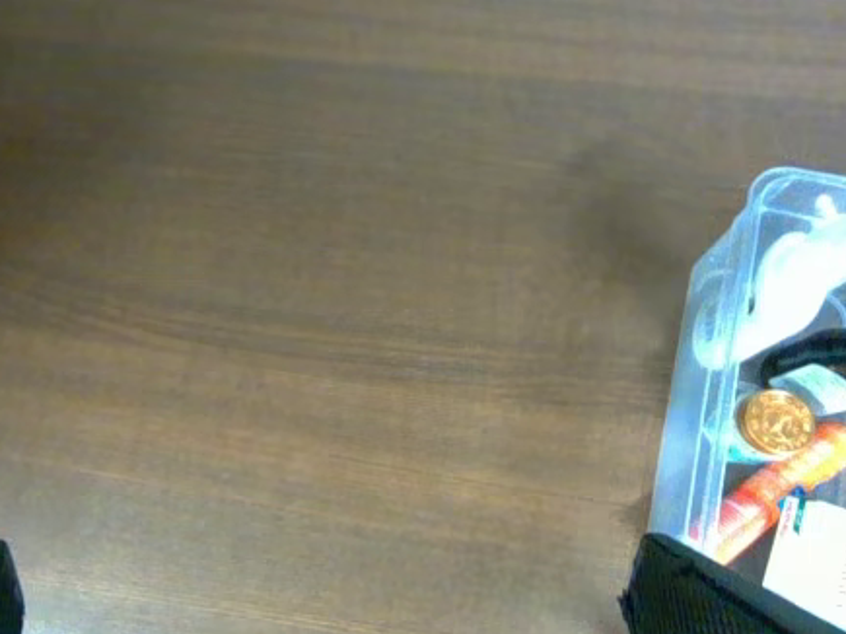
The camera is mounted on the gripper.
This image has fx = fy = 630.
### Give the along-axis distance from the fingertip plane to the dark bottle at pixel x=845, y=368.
Around 0.246 m forward.

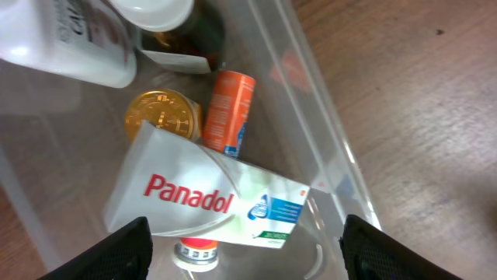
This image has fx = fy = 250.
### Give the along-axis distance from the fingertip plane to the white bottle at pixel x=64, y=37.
Around 0.052 m forward.

